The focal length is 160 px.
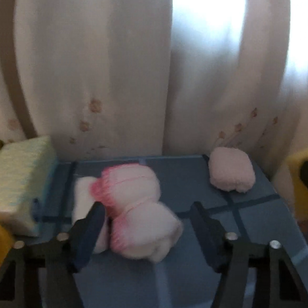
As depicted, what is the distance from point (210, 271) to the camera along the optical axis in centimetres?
11.9

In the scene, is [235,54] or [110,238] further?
[235,54]

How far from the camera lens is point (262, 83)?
0.615 ft

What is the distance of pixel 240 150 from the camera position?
0.249 m

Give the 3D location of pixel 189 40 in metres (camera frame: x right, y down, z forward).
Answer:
(0.042, -0.136, 0.156)

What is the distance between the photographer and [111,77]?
168 millimetres

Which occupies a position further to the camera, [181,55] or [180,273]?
[181,55]

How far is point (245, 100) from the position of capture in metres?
0.208

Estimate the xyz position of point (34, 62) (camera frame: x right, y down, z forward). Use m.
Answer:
(-0.142, -0.114, 0.132)

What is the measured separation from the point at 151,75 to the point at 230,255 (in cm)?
18.3

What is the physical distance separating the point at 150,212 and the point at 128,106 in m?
0.131

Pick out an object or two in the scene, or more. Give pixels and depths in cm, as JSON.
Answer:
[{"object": "white rolled towel", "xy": [83, 196], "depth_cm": 16.0}, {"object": "pink-and-white bundled towel", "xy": [135, 215], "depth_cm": 12.6}, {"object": "small pink folded towel", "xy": [232, 172], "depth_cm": 20.7}, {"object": "tissue box", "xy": [12, 178], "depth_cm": 13.8}, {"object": "blue checked tablecloth", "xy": [178, 286], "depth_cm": 10.9}]

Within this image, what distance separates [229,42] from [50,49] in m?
0.217

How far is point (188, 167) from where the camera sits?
249 mm

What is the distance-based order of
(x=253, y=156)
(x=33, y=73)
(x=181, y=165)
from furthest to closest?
(x=253, y=156)
(x=181, y=165)
(x=33, y=73)

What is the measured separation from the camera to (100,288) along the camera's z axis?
0.338 feet

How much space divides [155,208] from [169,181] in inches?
3.57

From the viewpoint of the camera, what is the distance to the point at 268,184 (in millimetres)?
217
